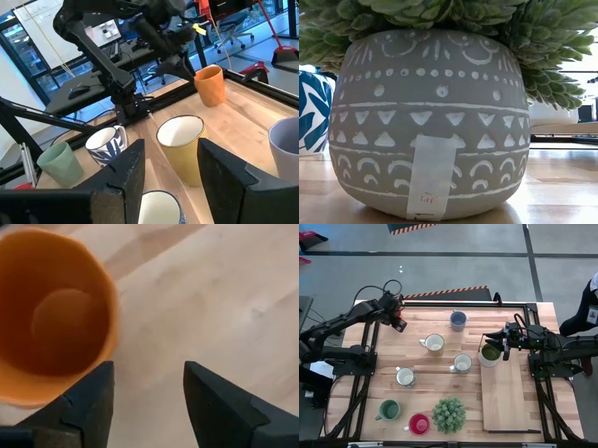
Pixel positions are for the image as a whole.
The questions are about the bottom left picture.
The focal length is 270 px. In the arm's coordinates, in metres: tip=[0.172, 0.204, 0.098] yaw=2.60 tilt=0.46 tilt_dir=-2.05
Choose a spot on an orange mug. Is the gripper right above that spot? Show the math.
Orange mug: pixel (27, 317)
Spot straight below the gripper: (145, 365)
Error right in the image: about -0.094 m
Error up in the image: about 0.038 m
Image right, in the arm's axes = (cos(yaw), sin(yaw)) = (cos(2.60), sin(2.60)) = (-0.857, 0.516)
Image up, in the arm's axes = (-sin(yaw), cos(yaw)) = (-0.516, -0.857)
Move = error right * image right + error up * image up = -0.094 * (-0.857, 0.516) + 0.038 * (-0.516, -0.857) = (0.061, -0.081) m
New position = tip + move = (0.172, 0.204) + (0.061, -0.081) = (0.233, 0.123) m
Distance to move = sqrt(0.061^2 + (-0.081)^2) = 0.101 m
Lined up (within 0.02 m)? 0.101 >= 0.02, so no
